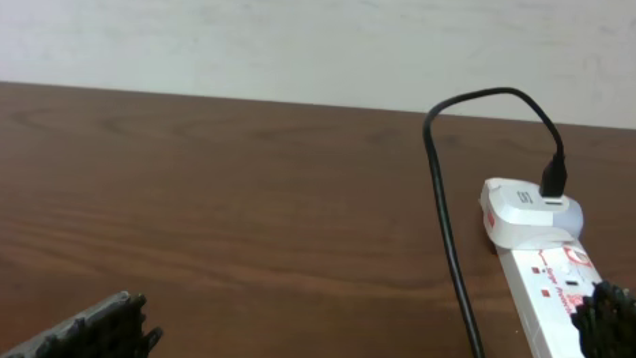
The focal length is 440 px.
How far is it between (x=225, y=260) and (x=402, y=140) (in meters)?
0.261

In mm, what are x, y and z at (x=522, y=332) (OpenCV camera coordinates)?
(135, 102, 283)

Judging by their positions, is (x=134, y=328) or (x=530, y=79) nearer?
(x=134, y=328)

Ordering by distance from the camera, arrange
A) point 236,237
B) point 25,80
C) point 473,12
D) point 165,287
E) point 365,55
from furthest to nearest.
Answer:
point 25,80, point 365,55, point 473,12, point 236,237, point 165,287

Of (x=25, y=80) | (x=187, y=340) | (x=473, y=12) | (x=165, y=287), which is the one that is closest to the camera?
(x=187, y=340)

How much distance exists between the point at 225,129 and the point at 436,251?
300 millimetres

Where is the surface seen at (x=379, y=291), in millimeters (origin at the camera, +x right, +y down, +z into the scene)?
(45, 81, 317)

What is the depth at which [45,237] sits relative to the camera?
373 millimetres

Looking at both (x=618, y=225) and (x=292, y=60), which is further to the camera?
(x=292, y=60)

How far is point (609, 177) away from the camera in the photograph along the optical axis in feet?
1.471

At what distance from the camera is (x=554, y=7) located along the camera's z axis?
500mm

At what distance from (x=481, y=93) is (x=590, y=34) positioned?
145 mm

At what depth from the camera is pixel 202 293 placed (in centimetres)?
31.9

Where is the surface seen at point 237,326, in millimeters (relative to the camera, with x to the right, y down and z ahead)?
(-51, 96, 294)

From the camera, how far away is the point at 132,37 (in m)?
0.602

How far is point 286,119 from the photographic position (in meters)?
0.565

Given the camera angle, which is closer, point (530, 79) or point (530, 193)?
point (530, 193)

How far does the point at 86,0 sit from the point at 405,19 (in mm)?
409

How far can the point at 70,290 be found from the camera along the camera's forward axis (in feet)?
1.062

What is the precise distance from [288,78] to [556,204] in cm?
38.5

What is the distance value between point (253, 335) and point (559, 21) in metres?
0.493

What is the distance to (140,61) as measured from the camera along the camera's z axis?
0.617 m

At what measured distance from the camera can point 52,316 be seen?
0.997ft
